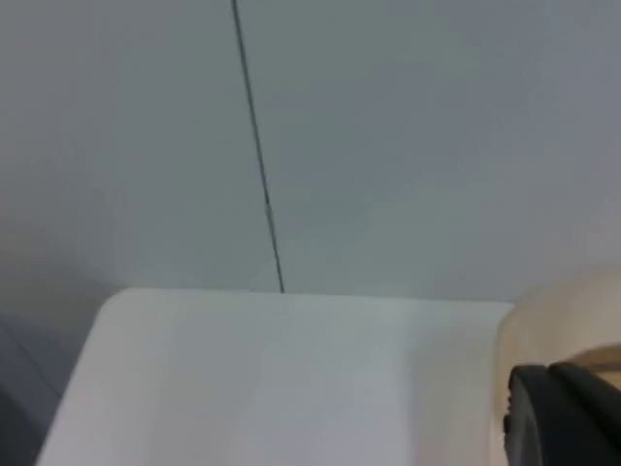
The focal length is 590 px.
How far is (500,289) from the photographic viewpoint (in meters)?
0.679

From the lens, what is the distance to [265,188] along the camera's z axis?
58.6 centimetres

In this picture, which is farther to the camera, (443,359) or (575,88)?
(443,359)

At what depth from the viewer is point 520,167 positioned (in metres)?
0.538

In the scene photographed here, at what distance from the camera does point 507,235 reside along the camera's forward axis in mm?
609

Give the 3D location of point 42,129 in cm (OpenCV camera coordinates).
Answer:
(-25.0, -10.5, 55.2)

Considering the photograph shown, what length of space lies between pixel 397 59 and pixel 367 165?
11.4 cm

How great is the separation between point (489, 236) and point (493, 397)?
194mm

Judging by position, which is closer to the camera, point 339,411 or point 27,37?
point 27,37

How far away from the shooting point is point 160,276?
713 millimetres

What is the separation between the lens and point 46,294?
0.758m

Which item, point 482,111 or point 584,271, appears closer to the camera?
point 482,111

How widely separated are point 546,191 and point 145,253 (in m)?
0.432

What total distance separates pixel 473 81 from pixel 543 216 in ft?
0.591

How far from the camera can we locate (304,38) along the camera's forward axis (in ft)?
1.488

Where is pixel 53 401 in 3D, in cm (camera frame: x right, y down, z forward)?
(-42.5, 25.7, 98.1)

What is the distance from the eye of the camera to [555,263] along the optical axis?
63.6cm
